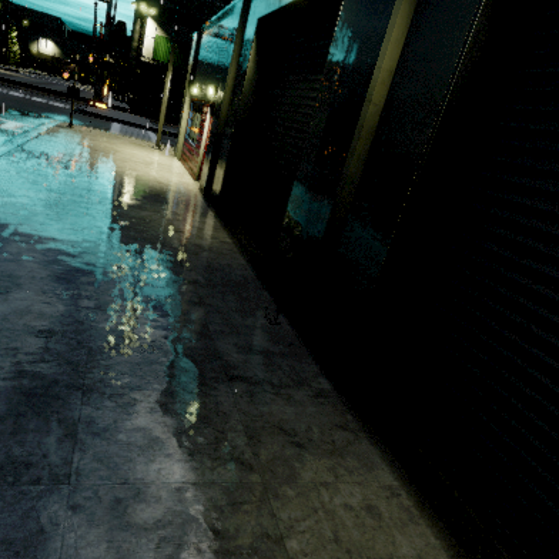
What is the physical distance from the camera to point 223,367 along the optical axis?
4406 millimetres

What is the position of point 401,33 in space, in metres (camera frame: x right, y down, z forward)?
(1.24, -2.51, 4.91)

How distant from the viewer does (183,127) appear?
64.4 feet

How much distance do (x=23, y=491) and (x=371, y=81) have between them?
484cm

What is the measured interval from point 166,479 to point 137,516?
342 mm

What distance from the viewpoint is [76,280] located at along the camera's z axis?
538 cm

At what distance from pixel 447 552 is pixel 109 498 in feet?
7.23

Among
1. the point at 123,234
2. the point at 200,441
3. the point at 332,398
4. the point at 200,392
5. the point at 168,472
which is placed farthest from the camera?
the point at 123,234

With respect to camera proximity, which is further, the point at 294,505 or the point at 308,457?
the point at 308,457

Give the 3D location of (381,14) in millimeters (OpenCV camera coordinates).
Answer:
(1067, -2781, 5056)

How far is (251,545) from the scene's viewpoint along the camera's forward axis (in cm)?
258

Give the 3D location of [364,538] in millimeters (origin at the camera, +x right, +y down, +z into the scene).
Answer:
(543, 1676, 2870)

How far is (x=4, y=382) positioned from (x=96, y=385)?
25.6 inches

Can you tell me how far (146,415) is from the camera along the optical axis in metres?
3.41

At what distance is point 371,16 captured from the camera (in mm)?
5259

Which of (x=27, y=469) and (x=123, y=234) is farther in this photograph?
(x=123, y=234)

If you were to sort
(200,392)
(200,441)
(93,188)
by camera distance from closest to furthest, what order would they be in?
(200,441) < (200,392) < (93,188)

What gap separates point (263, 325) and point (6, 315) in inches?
109

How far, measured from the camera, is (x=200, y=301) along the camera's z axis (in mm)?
5789

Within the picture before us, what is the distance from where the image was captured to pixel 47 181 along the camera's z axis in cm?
965

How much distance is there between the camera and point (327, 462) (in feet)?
11.4

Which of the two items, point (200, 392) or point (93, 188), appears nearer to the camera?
point (200, 392)

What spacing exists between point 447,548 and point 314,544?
0.96 meters
